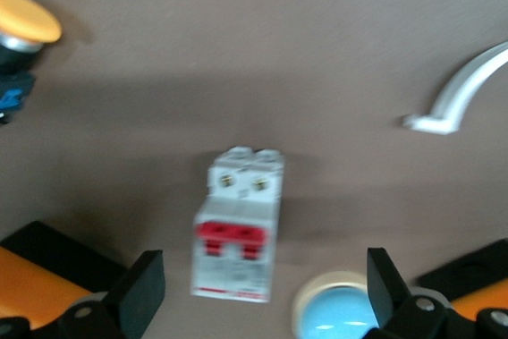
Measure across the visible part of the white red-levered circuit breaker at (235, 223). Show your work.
Real size: about 8.6 cm
Endpoints: (227, 298), (244, 146)
Size in the image = sqrt((244 - 227)^2 + (298 - 146)^2) = 153 px
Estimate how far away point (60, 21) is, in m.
0.210
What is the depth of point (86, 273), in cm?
22.3
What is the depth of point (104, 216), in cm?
23.6
